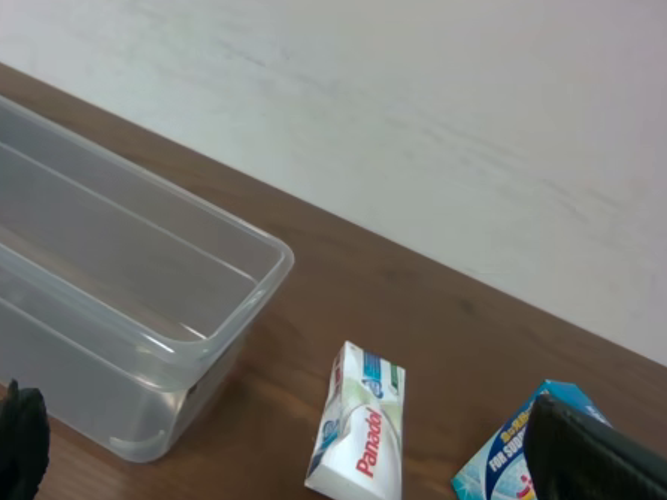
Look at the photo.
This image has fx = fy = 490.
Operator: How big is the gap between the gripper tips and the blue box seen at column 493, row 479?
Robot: 25.0 centimetres
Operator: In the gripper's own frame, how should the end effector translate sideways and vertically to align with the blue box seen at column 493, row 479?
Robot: right by 12.3 centimetres, then down by 17.0 centimetres
